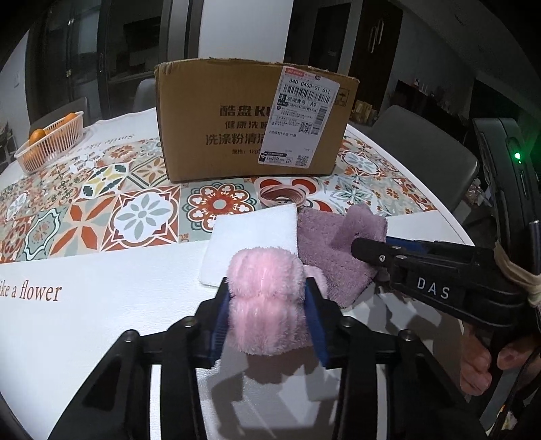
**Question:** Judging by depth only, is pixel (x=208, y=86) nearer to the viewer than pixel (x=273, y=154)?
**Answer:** Yes.

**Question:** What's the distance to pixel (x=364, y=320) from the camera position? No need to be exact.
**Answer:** Approx. 15 cm.

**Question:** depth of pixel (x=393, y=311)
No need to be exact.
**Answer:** Approx. 16 cm.

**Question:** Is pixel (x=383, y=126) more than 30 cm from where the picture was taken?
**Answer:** Yes.

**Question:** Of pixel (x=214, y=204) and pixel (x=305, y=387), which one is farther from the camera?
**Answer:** Pixel (x=214, y=204).

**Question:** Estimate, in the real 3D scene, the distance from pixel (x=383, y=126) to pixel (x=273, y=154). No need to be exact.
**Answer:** Approx. 48 cm.

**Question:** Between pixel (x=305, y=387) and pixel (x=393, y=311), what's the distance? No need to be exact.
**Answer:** Approx. 11 cm.

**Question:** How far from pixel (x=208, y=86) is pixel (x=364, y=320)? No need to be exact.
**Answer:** Approx. 26 cm.

